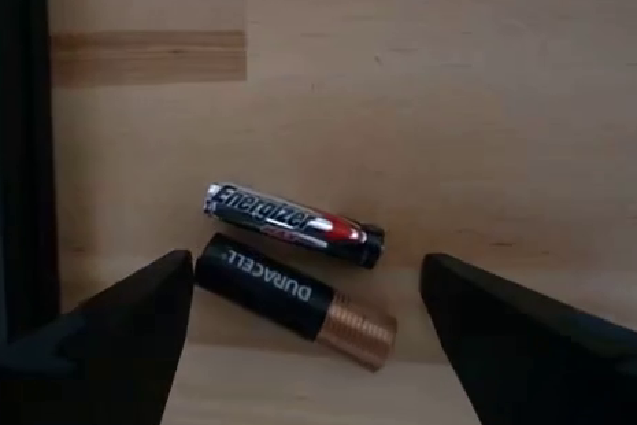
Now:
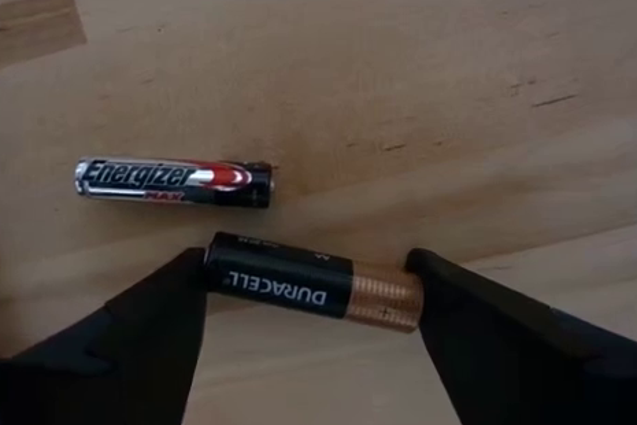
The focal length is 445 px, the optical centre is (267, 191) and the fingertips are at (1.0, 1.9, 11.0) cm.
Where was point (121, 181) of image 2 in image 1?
[246, 210]
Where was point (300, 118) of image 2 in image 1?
[418, 195]
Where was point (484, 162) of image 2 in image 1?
[587, 281]
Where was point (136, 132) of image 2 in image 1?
[266, 169]
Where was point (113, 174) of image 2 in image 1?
[240, 202]
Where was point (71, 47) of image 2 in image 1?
[232, 81]
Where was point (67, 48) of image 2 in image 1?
[228, 81]
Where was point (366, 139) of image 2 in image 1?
[477, 229]
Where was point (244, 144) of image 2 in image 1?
[362, 205]
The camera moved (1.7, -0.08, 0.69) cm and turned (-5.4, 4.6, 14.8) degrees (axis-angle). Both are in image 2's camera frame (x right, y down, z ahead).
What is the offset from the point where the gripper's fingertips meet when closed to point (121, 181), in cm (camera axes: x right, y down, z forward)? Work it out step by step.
In image 1: (246, 210)
Lens distortion: small
With the camera's turn undone = (246, 210) rotated by (5.4, -4.6, -14.8) degrees = (211, 178)
Disparity in x = 211 − 121 = 90 px
Pixels from centre = 211 − 267 = -56 px
Depth = (focal length × move right − pixels from centre × move ahead) ÷ disparity = (445 × 1.7 − (-56) × 0.69) ÷ 90 = (756.5 − (-38.64)) ÷ 90 = 795.14 ÷ 90 = 8.8 cm
Right of the camera = (x − centre x) × depth ÷ focal length = (121 − 267) × 8.8 ÷ 445 = -2.9 cm
Down from the camera = (y − centre y) × depth ÷ focal length = (181 − 191) × 8.8 ÷ 445 = -0.2 cm
Offset = (right, down, depth) − fingertips = (-2.9, -0.2, 8.8) − (1.0, 1.9, 11.0) = (-3.9, -2.1, -2.2) cm
Between the fingers? no
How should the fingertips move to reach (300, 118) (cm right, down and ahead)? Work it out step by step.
In image 1: (418, 195)
Lens distortion: small
With the camera's turn undone = (418, 195) rotated by (5.4, -4.6, -14.8) degrees = (371, 120)
Disparity in x = 371 − 300 = 71 px
Pixels from centre = 371 − 267 = 104 px
Depth = (focal length × move right − pixels from centre × move ahead) ÷ disparity = (445 × 1.7 − 104 × 0.69) ÷ 71 = (756.5 − 71.76) ÷ 71 = 684.74 ÷ 71 = 9.6 cm
Right of the camera = (x − centre x) × depth ÷ focal length = (300 − 267) × 9.6 ÷ 445 = 0.7 cm
Down from the camera = (y − centre y) × depth ÷ focal length = (118 − 191) × 9.6 ÷ 445 = -1.6 cm
Offset = (right, down, depth) − fingertips = (0.7, -1.6, 9.6) − (1.0, 1.9, 11.0) = (-0.3, -3.5, -1.4) cm
Between the fingers? no
